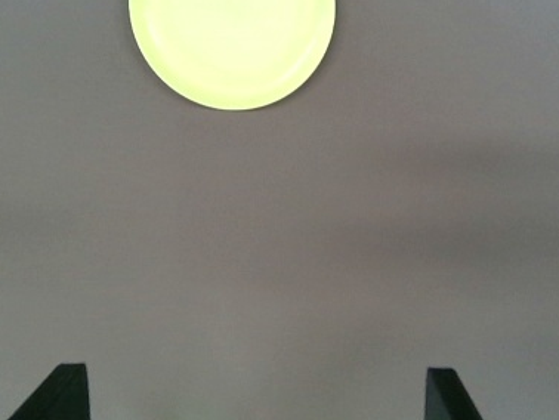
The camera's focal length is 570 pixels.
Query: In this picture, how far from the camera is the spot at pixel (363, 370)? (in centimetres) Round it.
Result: Maybe 67cm.
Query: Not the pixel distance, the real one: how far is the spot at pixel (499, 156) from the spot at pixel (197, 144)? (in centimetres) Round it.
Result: It's about 31cm.
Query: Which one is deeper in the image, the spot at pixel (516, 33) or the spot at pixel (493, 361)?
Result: The spot at pixel (493, 361) is more distant.
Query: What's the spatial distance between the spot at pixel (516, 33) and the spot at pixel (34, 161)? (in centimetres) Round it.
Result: About 49cm apart.
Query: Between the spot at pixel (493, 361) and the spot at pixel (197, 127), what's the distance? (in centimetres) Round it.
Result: 43cm
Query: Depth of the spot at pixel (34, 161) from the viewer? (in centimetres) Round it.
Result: About 57cm.
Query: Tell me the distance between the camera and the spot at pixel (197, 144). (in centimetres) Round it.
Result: Somewhere near 57cm.
